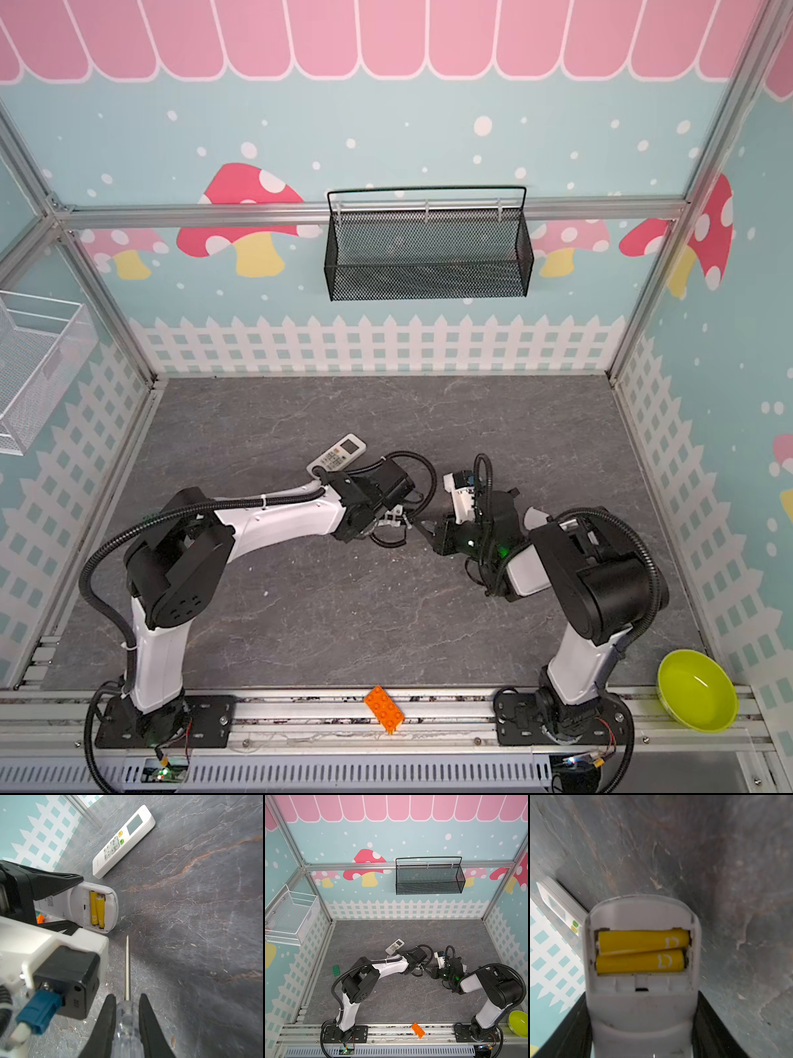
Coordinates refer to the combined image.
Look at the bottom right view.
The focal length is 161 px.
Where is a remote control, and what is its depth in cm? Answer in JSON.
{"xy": [640, 1004], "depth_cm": 7.8}
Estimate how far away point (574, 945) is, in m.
0.422
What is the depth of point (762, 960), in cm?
7.5
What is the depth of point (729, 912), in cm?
7.0
